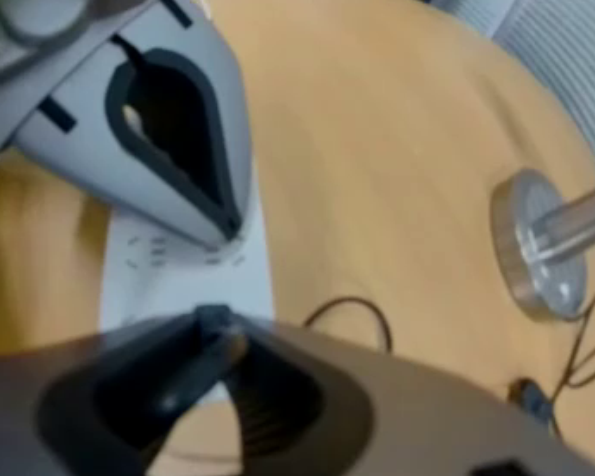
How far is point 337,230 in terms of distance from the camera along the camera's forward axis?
0.634 feet

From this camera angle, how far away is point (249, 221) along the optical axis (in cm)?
14.8

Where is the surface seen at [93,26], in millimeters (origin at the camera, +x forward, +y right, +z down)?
(58, -74, -83)

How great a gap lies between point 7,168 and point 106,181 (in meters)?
0.18

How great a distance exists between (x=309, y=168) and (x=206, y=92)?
0.376 feet

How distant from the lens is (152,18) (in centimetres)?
7.4

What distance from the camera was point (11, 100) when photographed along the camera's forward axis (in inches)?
1.78

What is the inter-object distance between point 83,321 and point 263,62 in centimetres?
28.4

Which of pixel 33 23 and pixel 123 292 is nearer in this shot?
pixel 33 23

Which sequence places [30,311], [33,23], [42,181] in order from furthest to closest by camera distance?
[42,181] > [30,311] > [33,23]

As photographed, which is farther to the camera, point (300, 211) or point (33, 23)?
point (300, 211)

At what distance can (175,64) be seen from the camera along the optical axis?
88 millimetres

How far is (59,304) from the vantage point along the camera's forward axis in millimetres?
123

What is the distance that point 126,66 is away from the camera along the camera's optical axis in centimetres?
7.4

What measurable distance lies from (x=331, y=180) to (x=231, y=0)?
12.41 inches

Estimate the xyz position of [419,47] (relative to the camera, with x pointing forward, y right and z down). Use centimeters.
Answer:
(33.1, 20.3, -26.6)

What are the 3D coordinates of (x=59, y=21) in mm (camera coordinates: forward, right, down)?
(41, -73, -70)

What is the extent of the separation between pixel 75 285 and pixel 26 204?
0.09 meters

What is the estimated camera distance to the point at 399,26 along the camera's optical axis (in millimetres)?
342

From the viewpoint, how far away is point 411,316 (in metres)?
0.19

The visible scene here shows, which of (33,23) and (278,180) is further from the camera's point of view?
(278,180)

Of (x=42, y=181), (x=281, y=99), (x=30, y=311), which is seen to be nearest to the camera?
(x=30, y=311)

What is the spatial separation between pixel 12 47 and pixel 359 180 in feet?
0.74
